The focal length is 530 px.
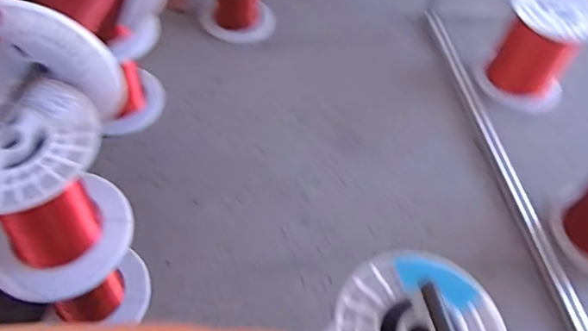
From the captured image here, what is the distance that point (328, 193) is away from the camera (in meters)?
1.14

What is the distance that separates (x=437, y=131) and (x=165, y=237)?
2.172 ft

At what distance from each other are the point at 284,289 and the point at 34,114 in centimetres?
56.6

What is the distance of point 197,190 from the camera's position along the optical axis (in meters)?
1.13

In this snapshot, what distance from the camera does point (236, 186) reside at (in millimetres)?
1150

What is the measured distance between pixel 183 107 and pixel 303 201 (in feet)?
1.16

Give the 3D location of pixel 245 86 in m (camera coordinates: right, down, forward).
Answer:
(-0.115, -0.185, 1.238)

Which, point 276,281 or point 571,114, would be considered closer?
point 276,281

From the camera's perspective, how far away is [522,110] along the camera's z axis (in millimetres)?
1301

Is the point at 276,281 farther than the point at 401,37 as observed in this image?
No

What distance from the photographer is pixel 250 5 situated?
4.425 ft

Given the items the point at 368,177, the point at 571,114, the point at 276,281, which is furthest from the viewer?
the point at 571,114

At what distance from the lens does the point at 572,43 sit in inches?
46.55

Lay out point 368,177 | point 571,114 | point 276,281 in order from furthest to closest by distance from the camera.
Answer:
point 571,114 > point 368,177 > point 276,281

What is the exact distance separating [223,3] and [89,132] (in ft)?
2.67

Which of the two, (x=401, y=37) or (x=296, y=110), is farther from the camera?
(x=401, y=37)

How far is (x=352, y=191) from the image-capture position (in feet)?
3.73

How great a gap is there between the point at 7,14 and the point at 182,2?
792 mm

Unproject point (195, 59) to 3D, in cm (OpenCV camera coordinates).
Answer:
(-23.1, -24.9, 122.7)

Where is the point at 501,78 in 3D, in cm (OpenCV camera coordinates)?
(50.8, -21.3, 132.0)

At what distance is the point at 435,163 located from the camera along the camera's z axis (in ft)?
3.91

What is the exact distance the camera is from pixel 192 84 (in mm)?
1223

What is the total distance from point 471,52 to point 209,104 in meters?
0.70
